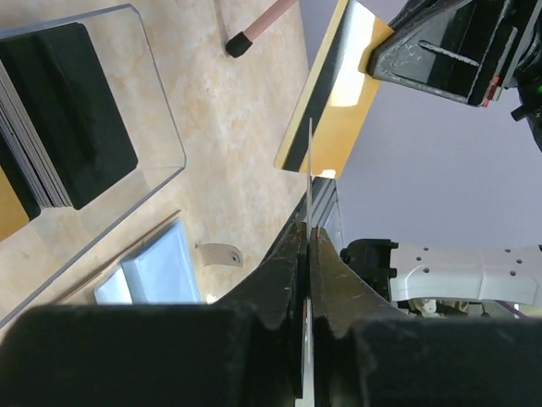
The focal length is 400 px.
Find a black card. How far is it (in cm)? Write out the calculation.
Pixel: (47, 57)
Endpoints: (37, 32), (113, 184)
Apparent span = √((113 − 37)² + (184 − 32)²) = 170 px
Physical span ≈ 8.5 cm
Depth = focal length × physical span / apparent span = 400 × 8.5 / 170 = 20.0 cm
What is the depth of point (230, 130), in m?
0.43
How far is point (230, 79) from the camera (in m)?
0.44
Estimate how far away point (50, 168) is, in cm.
19.8
